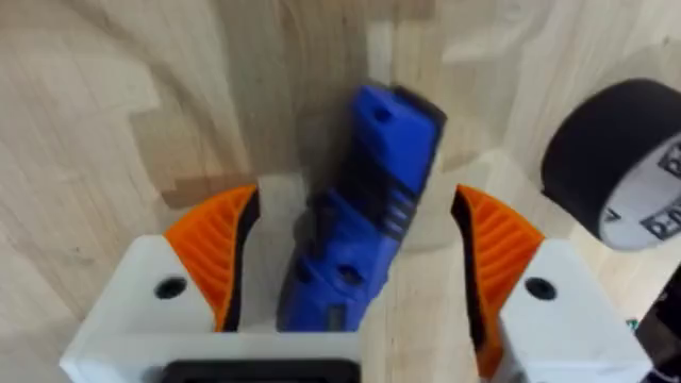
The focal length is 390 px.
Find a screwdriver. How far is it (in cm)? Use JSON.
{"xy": [362, 202], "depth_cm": 17.9}
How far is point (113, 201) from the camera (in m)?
0.182
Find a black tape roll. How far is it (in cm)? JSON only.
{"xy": [617, 160], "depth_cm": 19.0}
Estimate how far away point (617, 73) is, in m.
0.212
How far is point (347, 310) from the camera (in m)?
0.216
